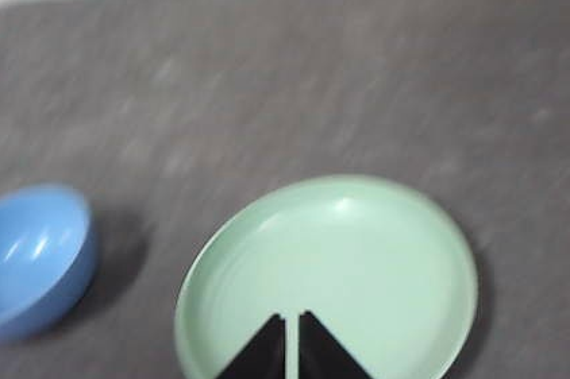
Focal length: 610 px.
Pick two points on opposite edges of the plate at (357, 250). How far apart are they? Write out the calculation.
Real size ≈ 19.8 cm
Opposite edges: (176, 346), (472, 259)
Size in the image = √((472 − 176)² + (346 − 259)²) = 309 px
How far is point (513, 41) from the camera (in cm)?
56.7
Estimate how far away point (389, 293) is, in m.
0.41
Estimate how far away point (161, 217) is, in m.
0.53
